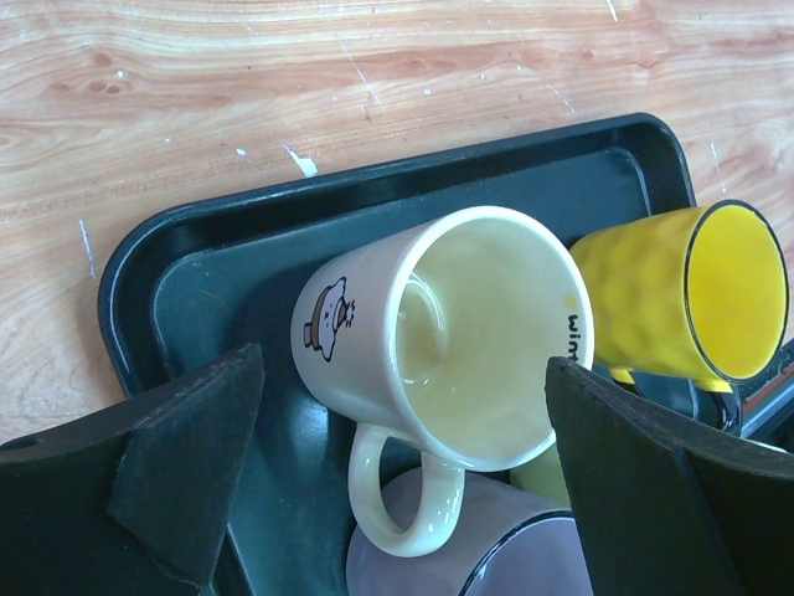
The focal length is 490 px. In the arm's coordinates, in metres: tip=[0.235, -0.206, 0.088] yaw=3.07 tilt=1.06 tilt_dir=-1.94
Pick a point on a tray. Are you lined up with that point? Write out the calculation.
Tray: pixel (205, 279)
Going straight down, the gripper lands at: (323, 359)
Error right in the image ≈ -0.052 m
Error up in the image ≈ 0.031 m
Image right, in the arm's axes = (cos(yaw), sin(yaw)) = (cos(3.07), sin(3.07)) = (-0.997, 0.072)
Image up, in the arm's axes = (-sin(yaw), cos(yaw)) = (-0.072, -0.997)
Move = error right × image right + error up × image up = -0.052 × (-0.997, 0.072) + 0.031 × (-0.072, -0.997) = (0.050, -0.035) m
New position = tip + move = (0.235, -0.206) + (0.050, -0.035) = (0.285, -0.241) m
Length of the move = √(0.050² + (-0.035)²) = 0.061 m
Lined up (within 0.02 m)? 0.061 ≥ 0.02, so no
